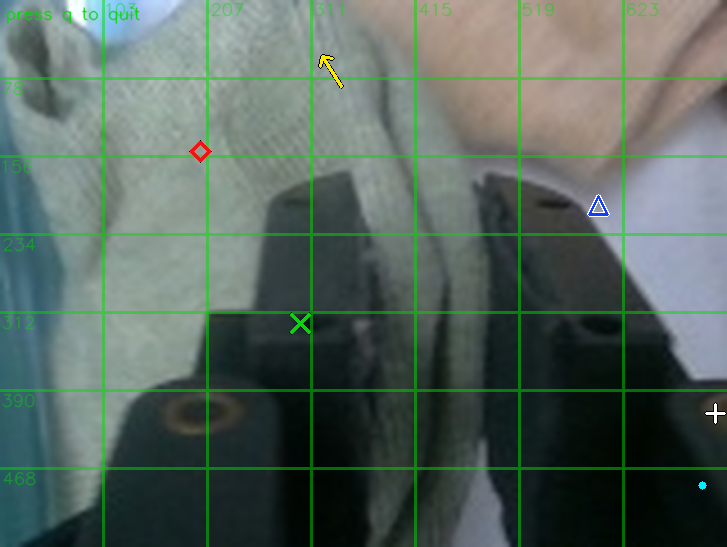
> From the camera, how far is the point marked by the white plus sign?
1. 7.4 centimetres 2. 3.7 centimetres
1
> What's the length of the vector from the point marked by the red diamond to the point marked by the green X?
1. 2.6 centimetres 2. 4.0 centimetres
2
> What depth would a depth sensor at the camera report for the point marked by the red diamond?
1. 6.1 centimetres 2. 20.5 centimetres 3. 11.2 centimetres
3
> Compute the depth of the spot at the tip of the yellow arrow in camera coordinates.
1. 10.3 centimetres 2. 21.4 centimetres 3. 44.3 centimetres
1
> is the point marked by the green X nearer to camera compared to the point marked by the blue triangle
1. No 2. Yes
2
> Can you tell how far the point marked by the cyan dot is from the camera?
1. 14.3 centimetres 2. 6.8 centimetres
2
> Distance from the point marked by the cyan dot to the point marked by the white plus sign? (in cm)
0.8 centimetres
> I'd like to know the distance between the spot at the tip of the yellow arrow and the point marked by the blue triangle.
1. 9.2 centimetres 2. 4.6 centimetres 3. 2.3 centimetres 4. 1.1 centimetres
2
